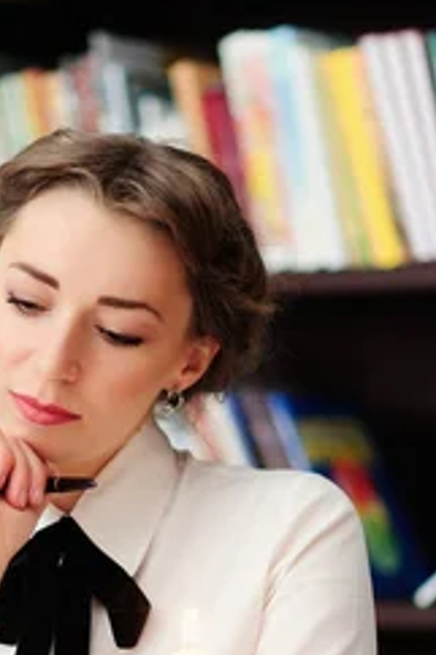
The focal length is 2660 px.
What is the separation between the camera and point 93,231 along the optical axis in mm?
2012

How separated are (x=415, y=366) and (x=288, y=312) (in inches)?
6.9

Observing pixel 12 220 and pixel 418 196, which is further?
pixel 418 196

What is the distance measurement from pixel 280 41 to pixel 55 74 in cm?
33

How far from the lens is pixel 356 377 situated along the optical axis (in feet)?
11.3

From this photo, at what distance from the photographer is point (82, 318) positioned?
1.98 metres

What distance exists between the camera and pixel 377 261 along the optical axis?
314 centimetres

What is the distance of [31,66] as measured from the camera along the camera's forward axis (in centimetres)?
365

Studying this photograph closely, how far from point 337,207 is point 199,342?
1.08 metres

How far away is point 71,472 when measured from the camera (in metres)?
2.04

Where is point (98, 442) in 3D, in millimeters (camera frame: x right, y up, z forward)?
(-91, -87, 2024)

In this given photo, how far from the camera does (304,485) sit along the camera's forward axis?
2.04 m

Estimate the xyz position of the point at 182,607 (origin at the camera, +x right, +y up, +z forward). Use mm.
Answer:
(-26, -211, 2002)

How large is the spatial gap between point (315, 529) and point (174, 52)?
1515 mm

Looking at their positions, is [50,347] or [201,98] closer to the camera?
[50,347]

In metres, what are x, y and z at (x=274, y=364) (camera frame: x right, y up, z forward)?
(0.07, -0.05, 3.42)

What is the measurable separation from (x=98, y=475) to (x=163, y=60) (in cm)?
141

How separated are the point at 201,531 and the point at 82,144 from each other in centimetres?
32

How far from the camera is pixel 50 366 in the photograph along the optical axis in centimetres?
196

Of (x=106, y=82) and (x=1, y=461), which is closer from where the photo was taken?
(x=1, y=461)

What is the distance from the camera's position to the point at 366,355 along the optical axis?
135 inches
